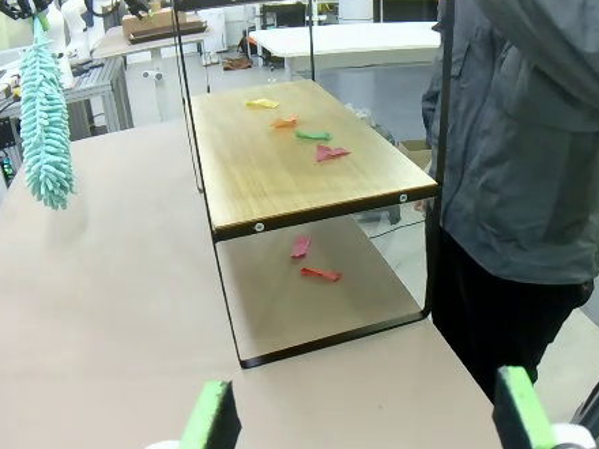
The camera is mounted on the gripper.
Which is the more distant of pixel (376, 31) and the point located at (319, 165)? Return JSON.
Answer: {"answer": "pixel (376, 31)"}
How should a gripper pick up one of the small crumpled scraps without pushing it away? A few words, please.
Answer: Pinch it gently from above
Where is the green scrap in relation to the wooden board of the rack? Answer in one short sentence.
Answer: The green scrap is lying on top of the wooden board.
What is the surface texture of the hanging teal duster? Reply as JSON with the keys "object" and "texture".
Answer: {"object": "teal duster", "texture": "fluffy, with many soft, finger-like tufts"}
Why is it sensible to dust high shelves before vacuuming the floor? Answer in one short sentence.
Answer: Dust falls as you clean up high, so vacuuming afterwards picks it up.
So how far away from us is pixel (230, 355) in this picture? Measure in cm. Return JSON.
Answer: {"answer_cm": 48.6}
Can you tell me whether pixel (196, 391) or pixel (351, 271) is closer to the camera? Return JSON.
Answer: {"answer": "pixel (196, 391)"}
